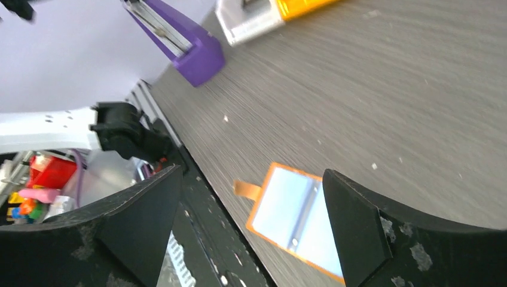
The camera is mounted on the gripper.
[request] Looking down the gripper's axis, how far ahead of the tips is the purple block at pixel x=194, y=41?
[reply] That'd be 40.5 centimeters.
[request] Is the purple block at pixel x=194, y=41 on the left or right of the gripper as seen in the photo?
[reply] Left, no doubt.
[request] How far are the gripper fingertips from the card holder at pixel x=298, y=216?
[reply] About 20.5 centimeters.
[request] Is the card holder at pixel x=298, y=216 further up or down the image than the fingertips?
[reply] In the image, the card holder at pixel x=298, y=216 appears further down.
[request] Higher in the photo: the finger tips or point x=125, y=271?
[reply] In the photo, the finger tips appear higher than point x=125, y=271.
